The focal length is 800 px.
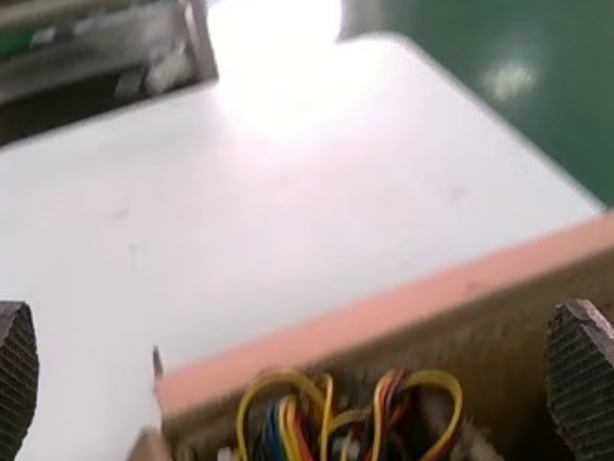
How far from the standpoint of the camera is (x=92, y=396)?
0.670 metres

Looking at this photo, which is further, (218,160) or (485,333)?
(218,160)

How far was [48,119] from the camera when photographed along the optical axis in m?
1.678

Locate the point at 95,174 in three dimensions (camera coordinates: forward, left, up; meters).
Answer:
(0.935, 0.252, 0.066)

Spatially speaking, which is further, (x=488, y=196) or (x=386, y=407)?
(x=488, y=196)

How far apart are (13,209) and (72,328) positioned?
0.782 feet

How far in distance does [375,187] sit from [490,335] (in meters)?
0.525

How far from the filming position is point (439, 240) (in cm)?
75.9

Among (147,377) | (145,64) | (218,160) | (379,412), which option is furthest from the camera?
(145,64)

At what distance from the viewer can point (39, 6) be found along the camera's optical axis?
128.9 centimetres

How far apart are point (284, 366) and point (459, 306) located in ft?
0.239

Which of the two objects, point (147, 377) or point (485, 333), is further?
point (147, 377)

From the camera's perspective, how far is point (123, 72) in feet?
5.859

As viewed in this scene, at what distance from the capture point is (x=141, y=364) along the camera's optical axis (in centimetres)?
68.9

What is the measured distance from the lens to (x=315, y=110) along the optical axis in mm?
966

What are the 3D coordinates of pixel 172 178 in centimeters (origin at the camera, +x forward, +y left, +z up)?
(90.5, 15.5, 5.9)

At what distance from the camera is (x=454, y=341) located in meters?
0.314

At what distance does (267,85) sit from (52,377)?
49.4 centimetres

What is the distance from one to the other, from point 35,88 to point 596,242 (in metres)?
1.664

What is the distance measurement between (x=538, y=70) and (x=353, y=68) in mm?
1433

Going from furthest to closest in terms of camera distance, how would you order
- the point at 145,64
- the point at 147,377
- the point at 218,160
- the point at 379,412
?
the point at 145,64, the point at 218,160, the point at 147,377, the point at 379,412

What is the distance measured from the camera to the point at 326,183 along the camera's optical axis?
2.798ft

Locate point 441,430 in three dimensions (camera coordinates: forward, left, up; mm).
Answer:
(289, -48, -72)
